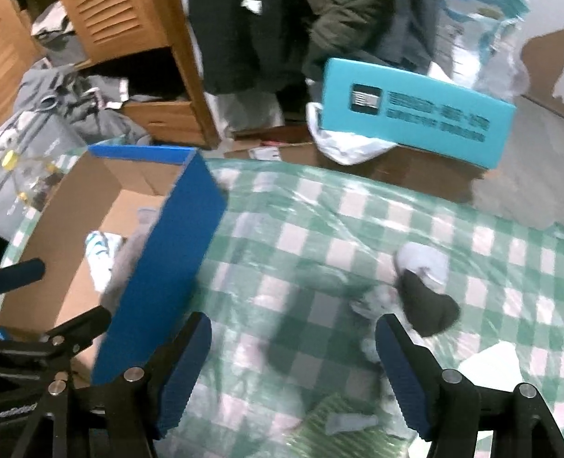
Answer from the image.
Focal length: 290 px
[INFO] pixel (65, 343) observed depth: 10.5 cm
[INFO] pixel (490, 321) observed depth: 26.4 cm
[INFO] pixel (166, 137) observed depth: 95.4 cm
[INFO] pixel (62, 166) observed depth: 50.7 cm
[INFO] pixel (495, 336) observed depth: 25.3 cm
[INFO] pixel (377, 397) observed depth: 24.7 cm
